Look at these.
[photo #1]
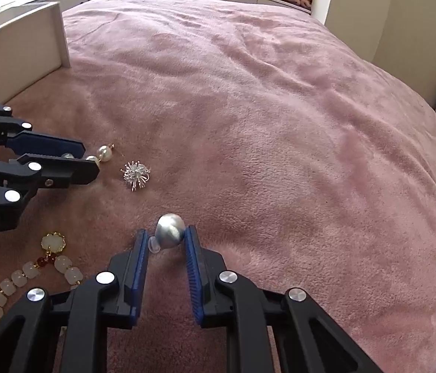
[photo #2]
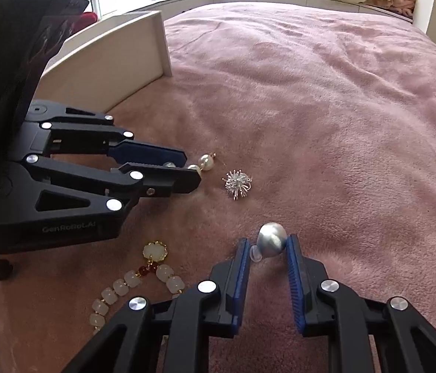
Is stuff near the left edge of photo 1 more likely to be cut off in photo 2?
No

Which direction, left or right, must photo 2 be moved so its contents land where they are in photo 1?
Left

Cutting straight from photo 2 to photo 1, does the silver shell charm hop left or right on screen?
Left

